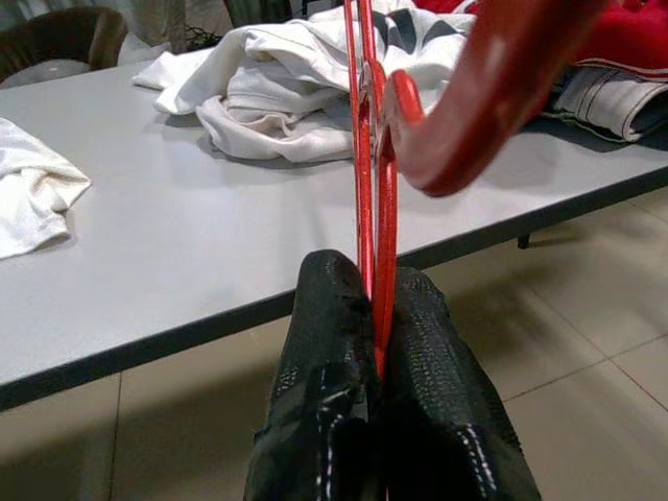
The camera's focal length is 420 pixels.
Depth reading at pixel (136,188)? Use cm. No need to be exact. 32 cm.
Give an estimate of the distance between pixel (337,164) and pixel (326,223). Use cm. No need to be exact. 7 cm.
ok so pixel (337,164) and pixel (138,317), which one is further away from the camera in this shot Pixel (337,164).
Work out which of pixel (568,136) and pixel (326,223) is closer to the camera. Pixel (326,223).
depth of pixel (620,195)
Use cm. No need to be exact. 26 cm.
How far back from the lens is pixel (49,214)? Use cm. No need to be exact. 27 cm.
